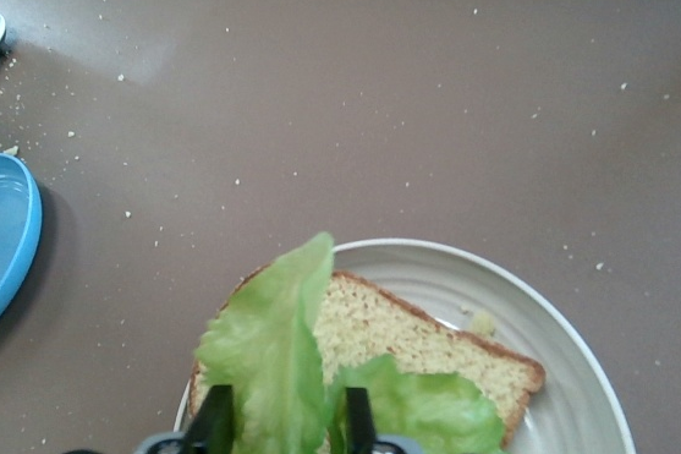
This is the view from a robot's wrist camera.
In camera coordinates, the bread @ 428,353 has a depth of 20.6 centimetres.
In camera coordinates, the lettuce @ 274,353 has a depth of 14.8 centimetres.
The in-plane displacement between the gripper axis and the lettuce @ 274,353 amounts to 0.4 centimetres to the left and 2.7 centimetres up.
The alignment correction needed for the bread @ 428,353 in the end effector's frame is 5.8 centimetres to the right and 0.7 centimetres up.
